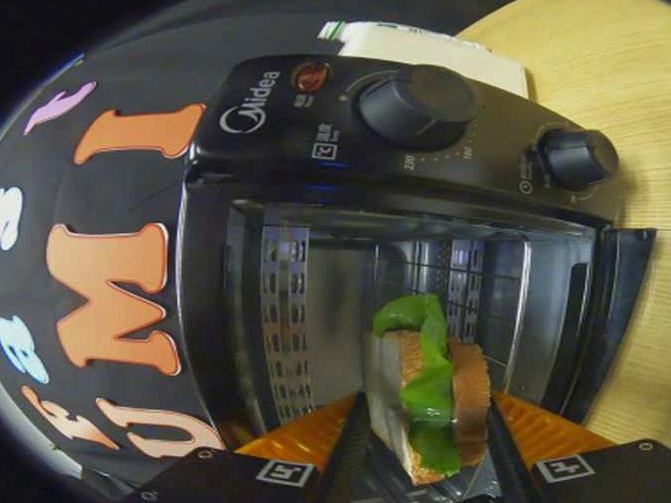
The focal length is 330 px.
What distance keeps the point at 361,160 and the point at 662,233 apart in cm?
15.9

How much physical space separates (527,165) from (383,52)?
167mm

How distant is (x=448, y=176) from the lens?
11.9cm

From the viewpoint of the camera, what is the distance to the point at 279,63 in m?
0.109

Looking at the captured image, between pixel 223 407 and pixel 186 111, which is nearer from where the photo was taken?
pixel 223 407

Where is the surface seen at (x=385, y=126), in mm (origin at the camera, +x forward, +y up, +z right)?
(112, 53, 15)

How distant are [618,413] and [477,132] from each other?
0.629 feet

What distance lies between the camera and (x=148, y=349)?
1.707ft

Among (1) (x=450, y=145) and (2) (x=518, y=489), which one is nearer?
(2) (x=518, y=489)

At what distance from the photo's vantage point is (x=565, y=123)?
5.20 inches

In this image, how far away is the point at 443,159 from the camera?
11.8 cm

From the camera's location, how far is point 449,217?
0.132 m

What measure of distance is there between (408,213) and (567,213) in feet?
0.270

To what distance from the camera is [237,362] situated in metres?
0.124

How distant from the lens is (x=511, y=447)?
2.87 inches

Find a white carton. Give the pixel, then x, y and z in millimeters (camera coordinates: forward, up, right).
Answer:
(425,49), at (210, 192, 56)

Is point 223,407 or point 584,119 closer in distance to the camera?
point 223,407

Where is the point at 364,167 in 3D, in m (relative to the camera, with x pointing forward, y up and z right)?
(0.114, 0.035, 0.009)
